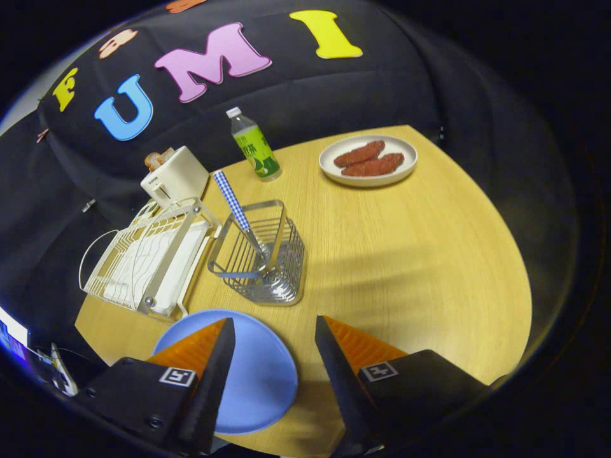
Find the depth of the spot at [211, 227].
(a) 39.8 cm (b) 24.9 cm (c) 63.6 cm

a

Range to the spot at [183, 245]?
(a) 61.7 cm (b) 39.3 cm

b

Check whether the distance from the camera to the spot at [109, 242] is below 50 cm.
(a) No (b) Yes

a

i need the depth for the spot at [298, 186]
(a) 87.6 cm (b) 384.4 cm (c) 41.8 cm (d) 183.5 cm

c

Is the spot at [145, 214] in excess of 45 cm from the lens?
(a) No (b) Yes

b

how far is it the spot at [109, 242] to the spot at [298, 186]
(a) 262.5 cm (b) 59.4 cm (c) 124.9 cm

c

